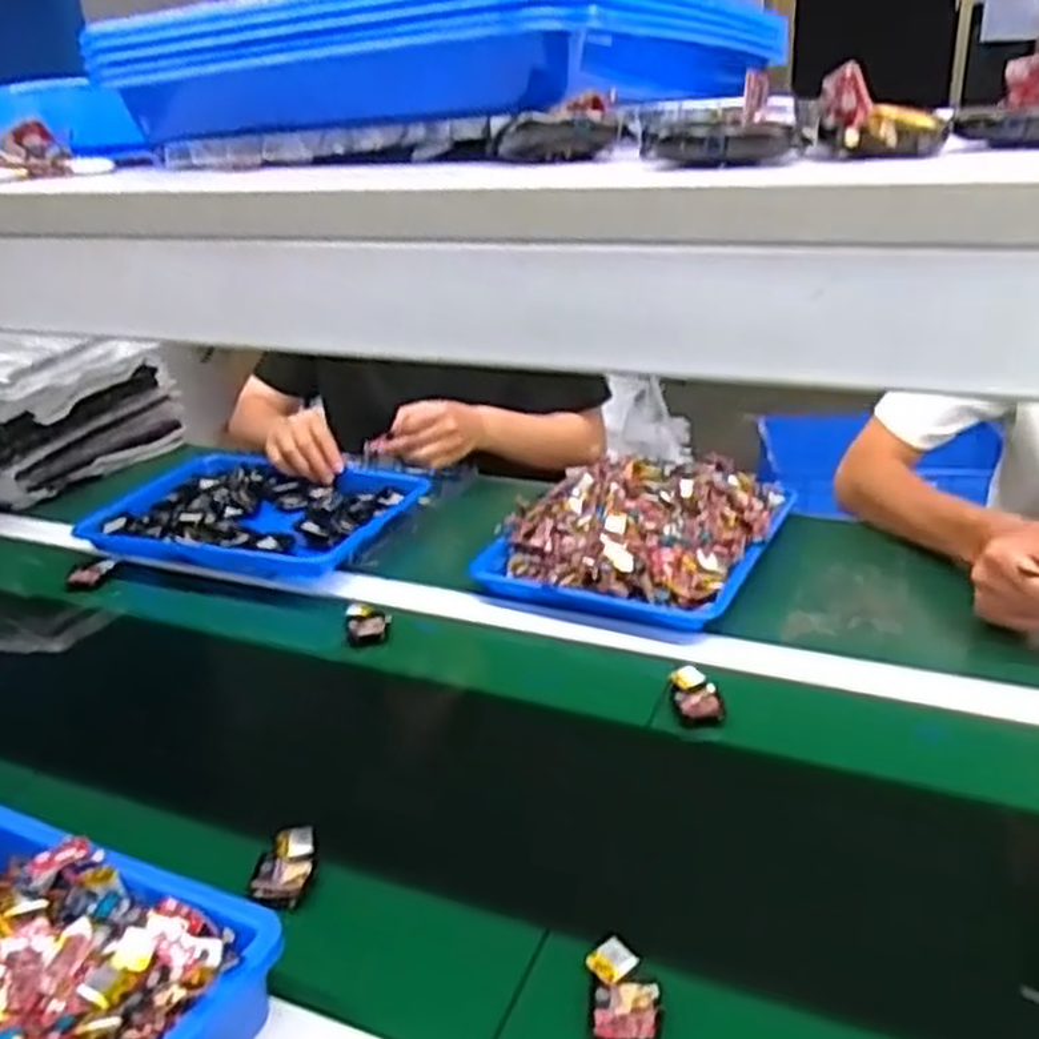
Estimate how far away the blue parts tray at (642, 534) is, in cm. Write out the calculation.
Endpoints: (470, 577), (789, 501)
Physical size: about 33.4 cm
Apparent size = sqrt((789 - 470)^2 + (577 - 501)^2) = 328 px
Focal length: about 960 px
Depth = focal length * physical size / apparent size = 960 * 33.4 / 328 = 97.8 cm
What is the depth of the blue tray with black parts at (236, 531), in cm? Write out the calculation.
Endpoints: (73, 534), (429, 480)
Physical size: about 39.9 cm
Apparent size = sqrt((429 - 73)^2 + (534 - 480)^2) = 360 px
Depth = focal length * physical size / apparent size = 960 * 39.9 / 360 = 106.4 cm
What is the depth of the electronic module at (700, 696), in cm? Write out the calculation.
Endpoints: (693, 666), (693, 727)
Physical size: about 4.8 cm
Apparent size = 727 - 666 = 61 px
Depth = focal length * physical size / apparent size = 960 * 4.8 / 61 = 75.5 cm
